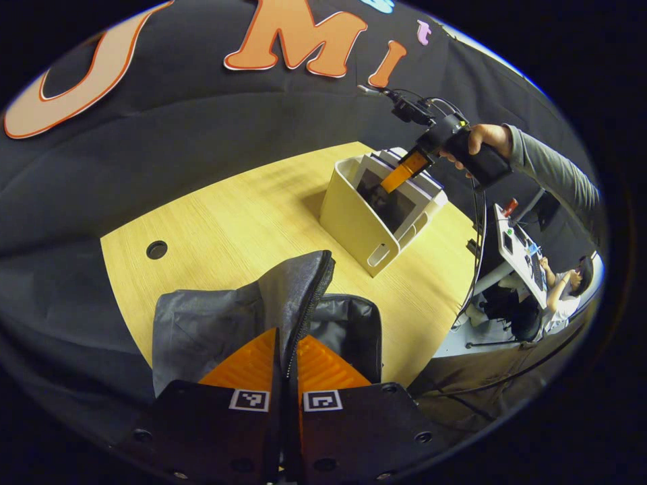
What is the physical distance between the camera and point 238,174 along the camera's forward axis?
621 mm

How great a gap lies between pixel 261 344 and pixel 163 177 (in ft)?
1.691

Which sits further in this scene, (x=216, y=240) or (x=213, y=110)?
(x=216, y=240)

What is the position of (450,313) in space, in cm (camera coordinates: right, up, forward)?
(38.6, -22.6, 52.3)

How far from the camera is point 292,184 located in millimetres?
657

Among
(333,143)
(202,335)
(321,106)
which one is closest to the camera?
(202,335)

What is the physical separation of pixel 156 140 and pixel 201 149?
5.10 inches

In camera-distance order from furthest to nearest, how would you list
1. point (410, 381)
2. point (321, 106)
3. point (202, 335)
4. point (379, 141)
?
point (379, 141) > point (321, 106) > point (410, 381) > point (202, 335)

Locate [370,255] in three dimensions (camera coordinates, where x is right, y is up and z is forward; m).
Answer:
(0.110, -0.034, 0.491)

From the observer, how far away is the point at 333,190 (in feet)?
1.568

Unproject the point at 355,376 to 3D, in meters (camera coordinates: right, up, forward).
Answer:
(0.018, -0.069, 0.081)

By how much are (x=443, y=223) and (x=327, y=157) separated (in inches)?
22.29

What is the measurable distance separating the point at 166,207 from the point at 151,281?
0.830 feet

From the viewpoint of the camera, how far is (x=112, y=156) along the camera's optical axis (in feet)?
0.773

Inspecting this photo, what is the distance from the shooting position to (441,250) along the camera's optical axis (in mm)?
672

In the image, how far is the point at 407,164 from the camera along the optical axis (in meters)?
0.345

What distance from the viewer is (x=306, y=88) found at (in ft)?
1.459

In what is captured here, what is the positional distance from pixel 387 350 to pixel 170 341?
0.438 metres

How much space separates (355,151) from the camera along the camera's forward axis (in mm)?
949

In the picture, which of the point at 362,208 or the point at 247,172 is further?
the point at 247,172

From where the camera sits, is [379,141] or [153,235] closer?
[153,235]

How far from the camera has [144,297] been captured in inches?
12.45

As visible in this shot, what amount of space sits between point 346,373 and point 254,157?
66.7 cm
